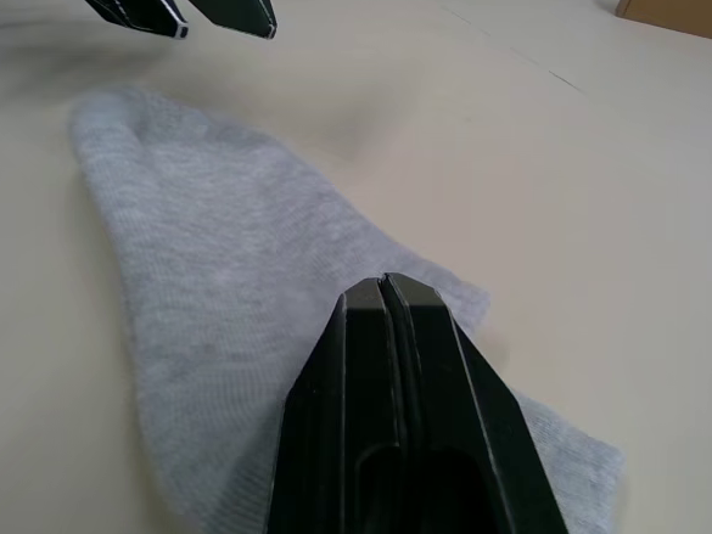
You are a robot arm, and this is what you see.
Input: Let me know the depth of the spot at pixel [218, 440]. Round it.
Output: 3 in
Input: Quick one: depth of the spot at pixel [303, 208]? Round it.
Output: 6 in
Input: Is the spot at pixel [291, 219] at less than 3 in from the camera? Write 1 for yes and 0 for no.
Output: 0
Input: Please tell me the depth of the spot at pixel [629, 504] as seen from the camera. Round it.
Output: 4 in
